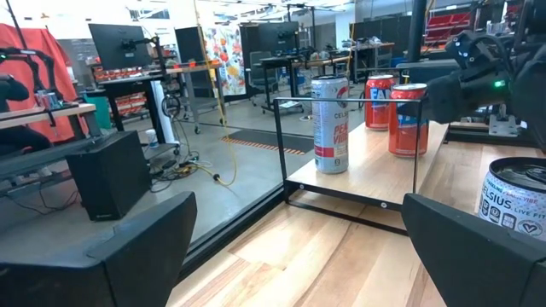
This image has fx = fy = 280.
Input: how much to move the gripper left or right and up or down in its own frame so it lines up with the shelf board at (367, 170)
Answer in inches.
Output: You'd move 5.5 inches to the right and 4.8 inches down.
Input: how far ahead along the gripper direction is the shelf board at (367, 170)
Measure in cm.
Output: Roughly 32.4 centimetres.
